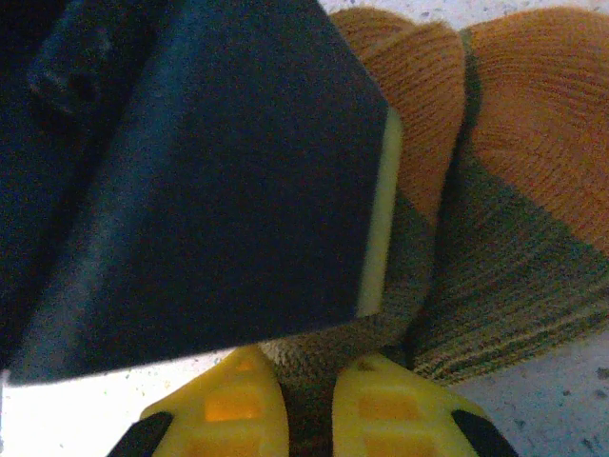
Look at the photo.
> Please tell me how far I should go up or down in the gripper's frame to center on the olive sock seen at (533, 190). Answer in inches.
The up/down move of the end effector in its own frame that lines it up with the olive sock seen at (533, 190) is 1.7 inches up.
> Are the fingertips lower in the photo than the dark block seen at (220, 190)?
Yes.
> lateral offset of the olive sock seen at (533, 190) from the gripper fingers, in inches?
For the fingers to line up with the olive sock seen at (533, 190), the hand should shift 2.0 inches right.
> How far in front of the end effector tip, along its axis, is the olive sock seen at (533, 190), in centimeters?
Along where the gripper points, the separation between its tips and the olive sock seen at (533, 190) is 1.4 centimeters.
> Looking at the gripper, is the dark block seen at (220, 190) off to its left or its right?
To line up with the dark block seen at (220, 190), the gripper must shift left.
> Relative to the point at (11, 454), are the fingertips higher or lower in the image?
In the image, the fingertips appear higher than the point at (11, 454).
